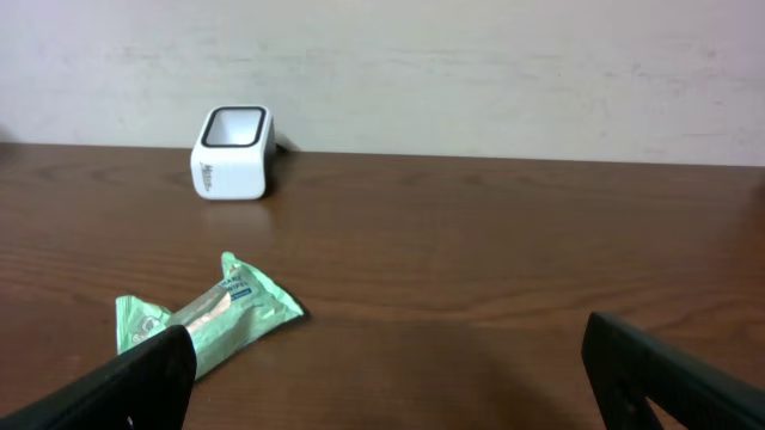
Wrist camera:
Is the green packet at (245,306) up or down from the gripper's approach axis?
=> down
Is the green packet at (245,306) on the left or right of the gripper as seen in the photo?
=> left
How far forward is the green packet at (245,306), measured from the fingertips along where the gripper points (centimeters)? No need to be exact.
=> 15
